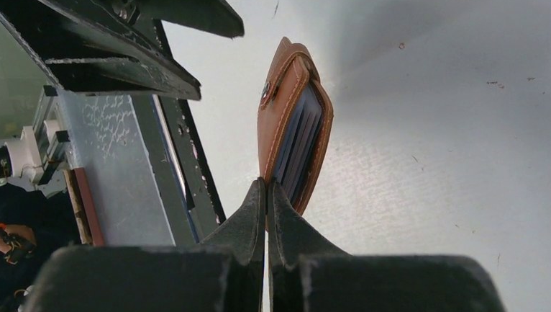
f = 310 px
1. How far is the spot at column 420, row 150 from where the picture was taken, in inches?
I'd say 8.0 in.
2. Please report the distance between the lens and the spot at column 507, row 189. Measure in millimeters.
About 175 mm.
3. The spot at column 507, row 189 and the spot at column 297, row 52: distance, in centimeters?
Best guess: 14.1 cm.
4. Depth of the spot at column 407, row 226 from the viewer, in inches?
I'd estimate 8.6 in.
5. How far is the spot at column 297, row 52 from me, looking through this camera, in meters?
Close to 0.152 m.
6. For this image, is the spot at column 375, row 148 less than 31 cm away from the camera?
yes
